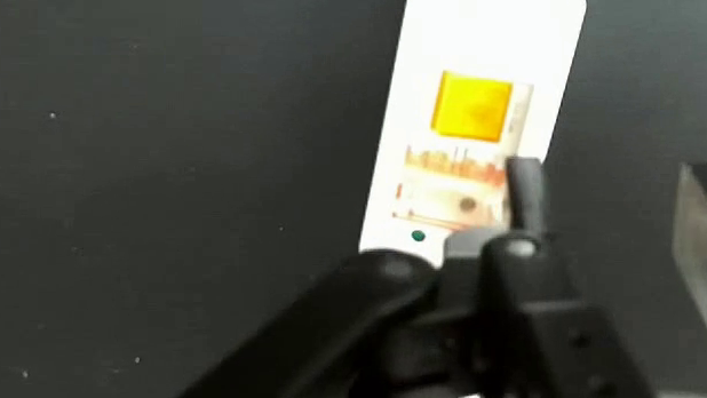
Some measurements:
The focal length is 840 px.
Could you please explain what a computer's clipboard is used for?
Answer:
It temporarily holds copied or cut data so that it can be pasted elsewhere.
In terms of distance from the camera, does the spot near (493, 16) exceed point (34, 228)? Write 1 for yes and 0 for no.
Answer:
0
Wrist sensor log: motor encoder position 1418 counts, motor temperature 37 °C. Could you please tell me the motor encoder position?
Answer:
1418 counts
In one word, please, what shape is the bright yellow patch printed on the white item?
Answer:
Square
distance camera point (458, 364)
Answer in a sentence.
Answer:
Along the camera's viewing axis, point (458, 364) is 0.122 m out.
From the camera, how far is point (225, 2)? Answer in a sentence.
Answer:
From the lens, point (225, 2) is about 0.279 m away.
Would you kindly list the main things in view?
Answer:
Black gripper, white printed item, dark surface
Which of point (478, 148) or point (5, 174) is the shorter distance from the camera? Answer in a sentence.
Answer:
In this photo, of point (478, 148) and point (5, 174), the one closer to the camera is point (478, 148).
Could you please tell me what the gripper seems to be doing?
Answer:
Reaching for a flat white item
